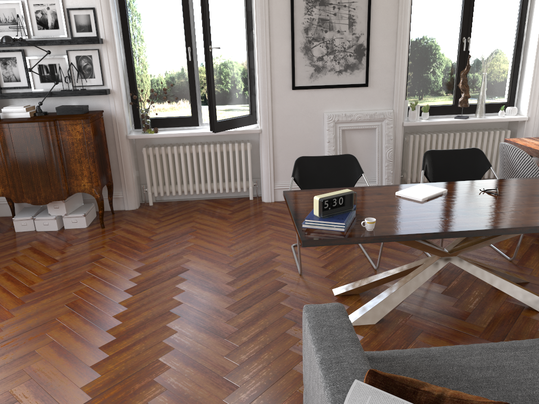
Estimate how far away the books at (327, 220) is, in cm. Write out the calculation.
Edges: (306, 216), (354, 216)
Actual size ≈ 30.3 cm
Size in the image = 354 − 306 = 48 px
Focal length ≈ 470 px
Depth = focal length × actual size / size in the image = 470 × 30.3 / 48 = 296.7 cm
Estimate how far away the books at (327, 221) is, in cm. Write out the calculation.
Edges: (305, 218), (351, 219)
Actual size ≈ 29.3 cm
Size in the image = √((351 − 305)² + (219 − 218)²) = 46 px
Depth = focal length × actual size / size in the image = 470 × 29.3 / 46 = 299.4 cm
